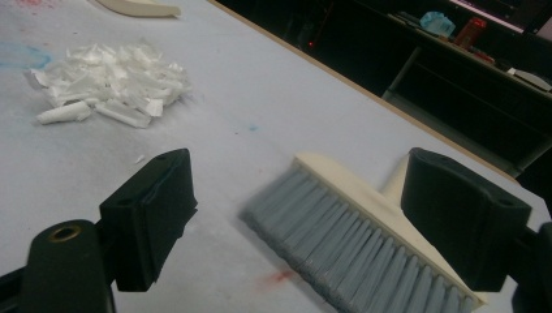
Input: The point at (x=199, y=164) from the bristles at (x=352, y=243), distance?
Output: My estimate is 0.123 m.
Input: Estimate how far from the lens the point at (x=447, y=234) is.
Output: About 0.080 m.
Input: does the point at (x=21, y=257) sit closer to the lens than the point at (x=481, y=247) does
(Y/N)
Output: N
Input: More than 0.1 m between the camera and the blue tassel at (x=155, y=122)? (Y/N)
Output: I can't tell, because I don't see any blue tassel.
